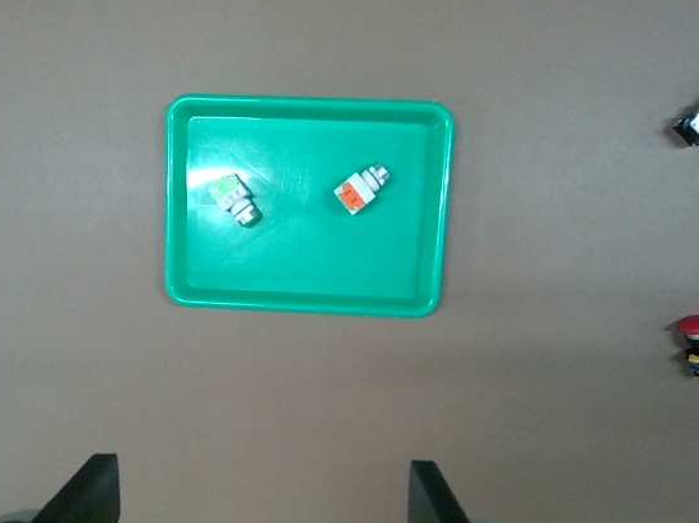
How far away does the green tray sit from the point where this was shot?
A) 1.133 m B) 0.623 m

B

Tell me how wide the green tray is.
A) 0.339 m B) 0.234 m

A

